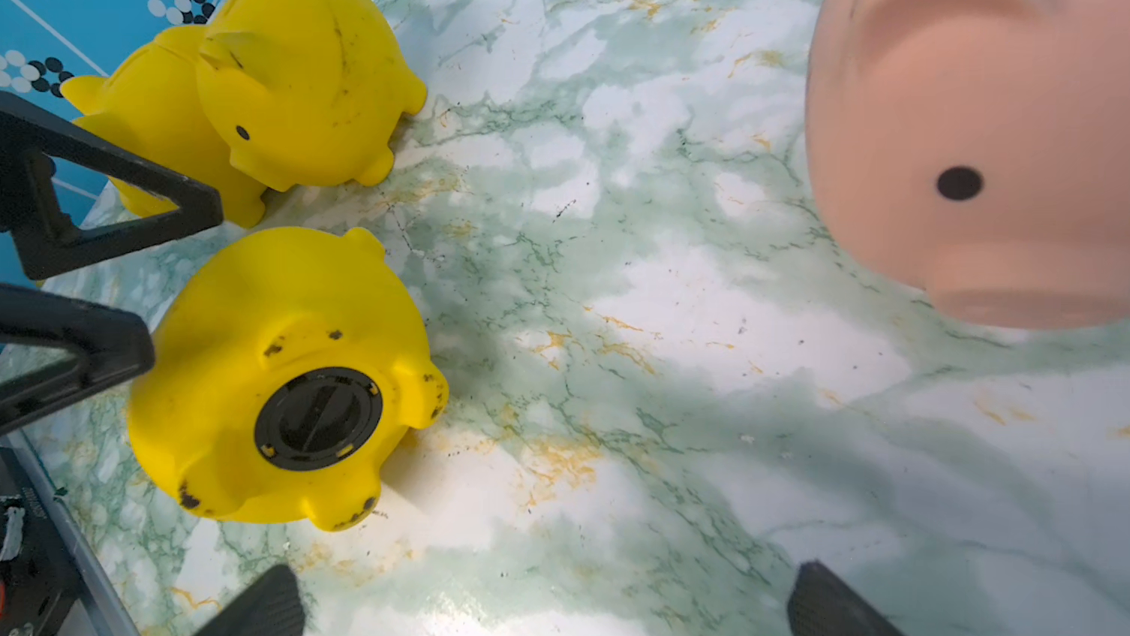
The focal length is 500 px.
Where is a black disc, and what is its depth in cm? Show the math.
Position in the image: (317, 423)
Endpoints: (295, 378), (342, 459)
Apparent size = √((342 − 295)² + (459 − 378)²) = 94 px
Physical size ≈ 3.5 cm
Depth = focal length × physical size / apparent size = 500 × 3.5 / 94 = 18.6 cm
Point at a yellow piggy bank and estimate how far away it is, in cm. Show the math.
Position in the image: (311, 85)
Endpoints: (219, 135), (392, 33)
Apparent size = √((392 − 219)² + (135 − 33)²) = 201 px
Physical size ≈ 10.8 cm
Depth = focal length × physical size / apparent size = 500 × 10.8 / 201 = 26.9 cm
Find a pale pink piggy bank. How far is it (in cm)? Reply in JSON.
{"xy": [1017, 116], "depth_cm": 9.5}
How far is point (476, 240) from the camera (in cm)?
26.2
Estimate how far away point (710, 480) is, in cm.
17.5
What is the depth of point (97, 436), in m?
0.347
